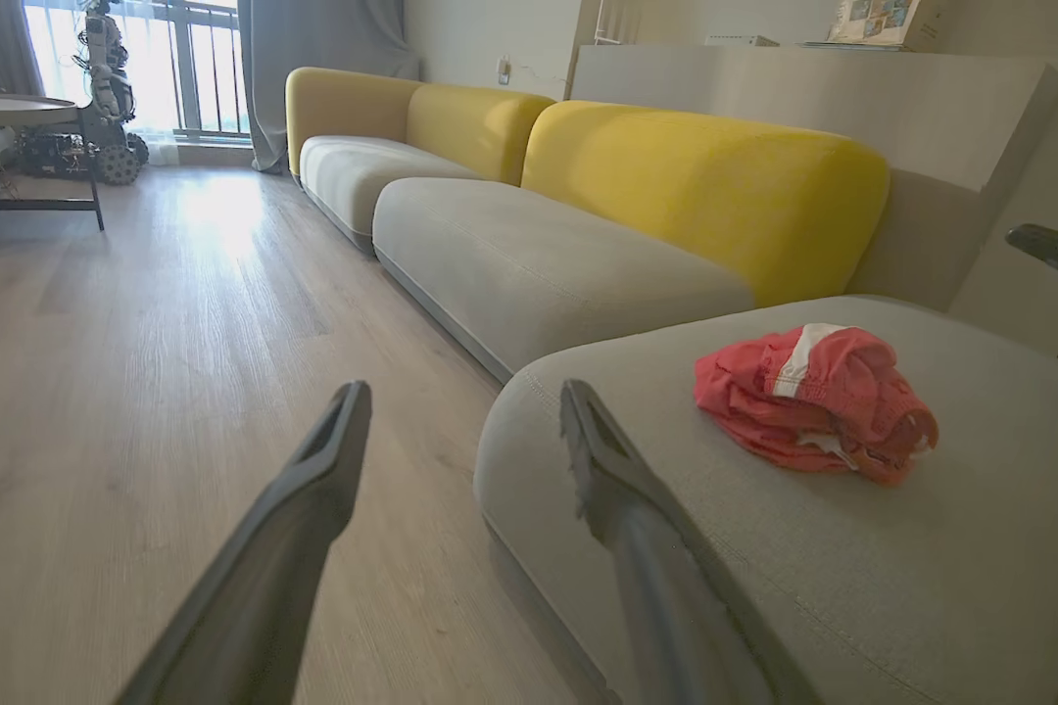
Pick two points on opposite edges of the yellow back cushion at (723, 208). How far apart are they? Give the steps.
Physical span ≈ 114.9 cm
Edges: (523, 178), (873, 231)
Span in pixels = sqrt((873 - 523)^2 + (231 - 178)^2) = 354 px
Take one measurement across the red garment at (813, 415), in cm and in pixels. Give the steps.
Physical span ≈ 13.8 cm
Edges: (804, 470), (830, 325)
Span in pixels = sqrt((830 - 804)^2 + (470 - 325)^2) = 147 px
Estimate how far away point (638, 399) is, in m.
0.552
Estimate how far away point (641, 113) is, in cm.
146.9
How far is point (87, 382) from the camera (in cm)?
103.6
